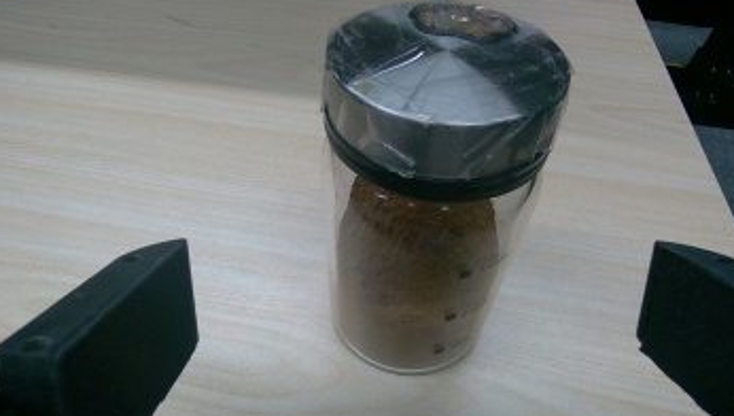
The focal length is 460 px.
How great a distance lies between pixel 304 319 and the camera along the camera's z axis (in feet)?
0.631

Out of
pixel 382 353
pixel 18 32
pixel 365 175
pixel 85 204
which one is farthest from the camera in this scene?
pixel 18 32

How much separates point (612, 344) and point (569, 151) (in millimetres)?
126

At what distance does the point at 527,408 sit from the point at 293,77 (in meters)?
0.254

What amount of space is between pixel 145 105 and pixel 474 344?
252mm

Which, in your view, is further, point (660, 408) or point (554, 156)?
point (554, 156)

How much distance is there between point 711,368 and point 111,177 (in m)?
0.269

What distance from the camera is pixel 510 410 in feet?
0.546

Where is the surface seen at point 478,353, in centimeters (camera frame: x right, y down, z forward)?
(4.5, 5.8, 18.2)

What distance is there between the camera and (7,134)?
0.276 meters

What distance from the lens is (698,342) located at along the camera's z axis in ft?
0.263

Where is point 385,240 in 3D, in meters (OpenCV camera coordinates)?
(0.005, 0.009, 0.124)

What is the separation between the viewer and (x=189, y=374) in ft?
0.573

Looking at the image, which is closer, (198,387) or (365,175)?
(365,175)

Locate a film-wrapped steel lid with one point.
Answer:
[444,85]

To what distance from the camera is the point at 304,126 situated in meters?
0.286

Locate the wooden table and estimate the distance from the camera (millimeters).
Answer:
[134,128], 283 millimeters

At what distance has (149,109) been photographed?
0.297m

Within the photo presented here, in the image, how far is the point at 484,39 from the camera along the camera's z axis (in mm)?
115
